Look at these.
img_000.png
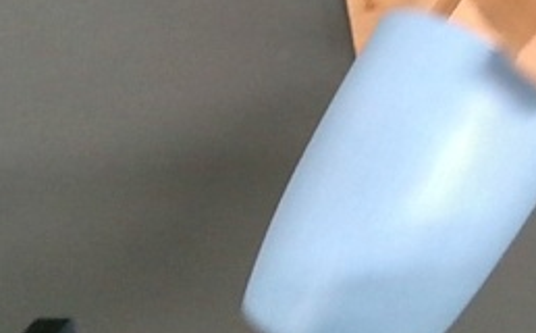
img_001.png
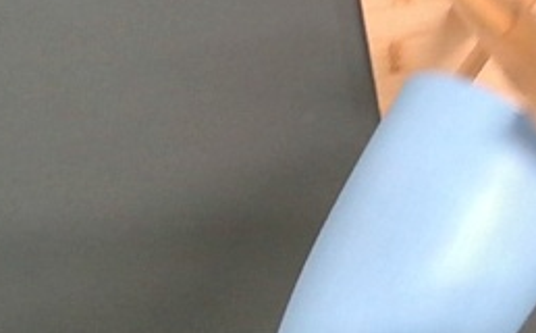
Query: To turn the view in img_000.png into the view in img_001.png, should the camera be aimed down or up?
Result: up
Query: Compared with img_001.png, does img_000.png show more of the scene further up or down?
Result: down
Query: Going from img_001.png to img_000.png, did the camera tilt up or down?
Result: down
